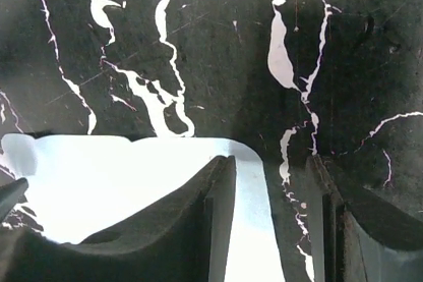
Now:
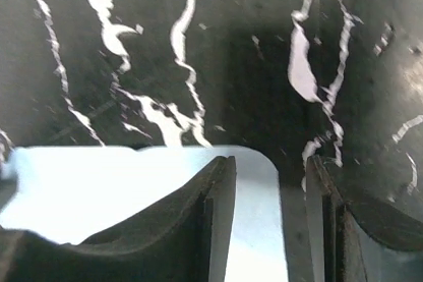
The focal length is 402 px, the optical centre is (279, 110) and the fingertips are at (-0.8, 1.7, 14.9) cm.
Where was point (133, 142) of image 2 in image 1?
[121, 113]
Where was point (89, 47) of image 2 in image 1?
[78, 18]
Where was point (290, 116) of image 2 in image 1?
[268, 102]
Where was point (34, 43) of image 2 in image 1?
[27, 11]
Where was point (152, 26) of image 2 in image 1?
[135, 2]
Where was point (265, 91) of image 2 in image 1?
[244, 75]
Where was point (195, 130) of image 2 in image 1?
[177, 107]
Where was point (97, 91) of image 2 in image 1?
[86, 61]
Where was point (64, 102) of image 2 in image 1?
[57, 70]
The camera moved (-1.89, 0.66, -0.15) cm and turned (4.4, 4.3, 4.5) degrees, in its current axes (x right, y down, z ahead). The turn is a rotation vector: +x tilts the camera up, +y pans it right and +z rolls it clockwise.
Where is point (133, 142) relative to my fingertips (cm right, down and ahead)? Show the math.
Match in image 1: (121, 113)
Lens distortion: small
Without the rotation = (121, 113) rotated by (-4.4, -4.3, -4.5) degrees = (86, 159)
Parallax in x = 86 − 133 = -47 px
Pixels from centre = 86 − 279 = -193 px
Depth = (focal length × move right − pixels from centre × move ahead) ÷ parallax = (402 × (-1.89) − (-193) × (-0.15)) ÷ (-47) = (-759.78 − 28.95) ÷ (-47) = -788.73 ÷ (-47) = 16.8 cm
Right of the camera = (x − centre x) × depth ÷ focal length = (133 − 279) × 16.8 ÷ 402 = -6.1 cm
Down from the camera = (y − centre y) × depth ÷ focal length = (142 − 110) × 16.8 ÷ 402 = 1.3 cm
From the fingertips = (right, down, depth) − fingertips = (-6.1, 1.3, 16.8) − (-0.8, 1.7, 14.9) = (-5.3, -0.4, 1.9) cm
Between the fingers? no
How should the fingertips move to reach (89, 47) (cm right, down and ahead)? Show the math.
Match in image 1: (78, 18)
Lens distortion: small
Without the rotation = (78, 18) rotated by (-4.4, -4.3, -4.5) degrees = (36, 64)
Parallax in x = 36 − 89 = -53 px
Pixels from centre = 36 − 279 = -243 px
Depth = (focal length × move right − pixels from centre × move ahead) ÷ parallax = (402 × (-1.89) − (-243) × (-0.15)) ÷ (-53) = (-759.78 − 36.45) ÷ (-53) = -796.23 ÷ (-53) = 15.0 cm
Right of the camera = (x − centre x) × depth ÷ focal length = (89 − 279) × 15.0 ÷ 402 = -7.1 cm
Down from the camera = (y − centre y) × depth ÷ focal length = (47 − 110) × 15.0 ÷ 402 = -2.4 cm
From the fingertips = (right, down, depth) − fingertips = (-7.1, -2.4, 15.0) − (-0.8, 1.7, 14.9) = (-6.3, -4.1, 0.1) cm
Between the fingers? no
